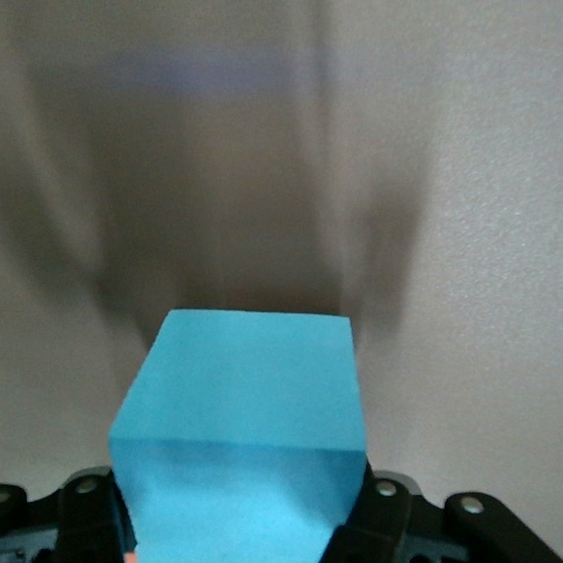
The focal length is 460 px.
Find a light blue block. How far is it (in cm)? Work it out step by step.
Pixel: (238, 436)
Edge pixels: (110, 436), (364, 436)
Apparent size = 364 - 110 = 254 px
True size ≈ 5.9 cm
Distance = focal length × true size / apparent size = 460 × 5.9 / 254 = 10.7 cm
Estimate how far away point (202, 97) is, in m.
0.131
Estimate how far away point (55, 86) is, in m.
0.136
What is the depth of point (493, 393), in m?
0.163
